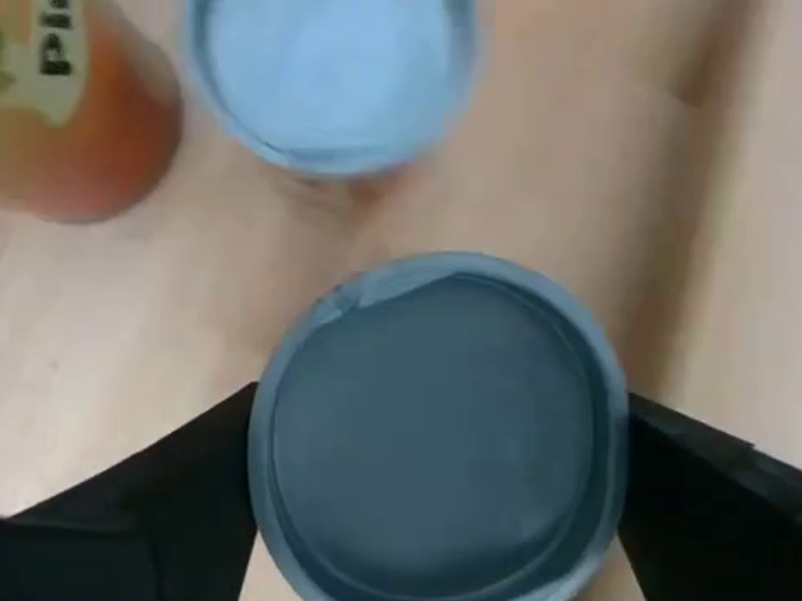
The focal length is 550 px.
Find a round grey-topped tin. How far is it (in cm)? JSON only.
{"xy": [439, 432], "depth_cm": 9.6}
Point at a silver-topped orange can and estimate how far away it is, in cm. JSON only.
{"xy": [12, 93], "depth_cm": 9.6}
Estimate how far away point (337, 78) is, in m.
0.125
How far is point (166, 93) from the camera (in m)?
0.162
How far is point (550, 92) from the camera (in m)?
0.179
